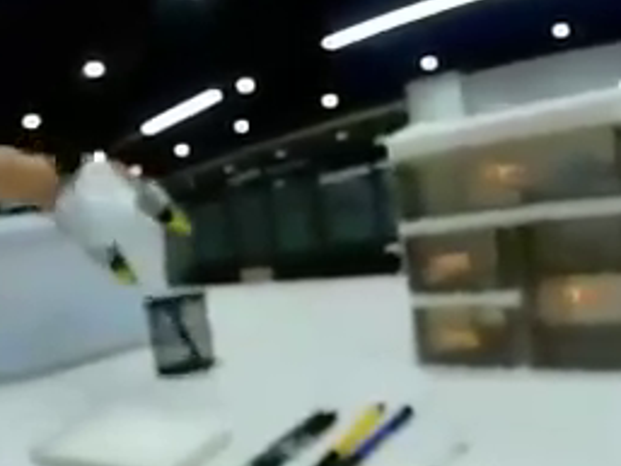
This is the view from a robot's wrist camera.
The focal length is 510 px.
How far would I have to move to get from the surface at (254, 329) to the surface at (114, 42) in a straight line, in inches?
154.8 in.
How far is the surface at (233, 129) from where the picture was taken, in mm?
5784 mm.
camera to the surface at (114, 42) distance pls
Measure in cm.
397.0 cm.
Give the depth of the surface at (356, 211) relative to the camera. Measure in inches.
215.7 in.
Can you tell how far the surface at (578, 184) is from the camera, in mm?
366 mm.
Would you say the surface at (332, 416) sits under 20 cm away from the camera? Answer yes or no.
No.
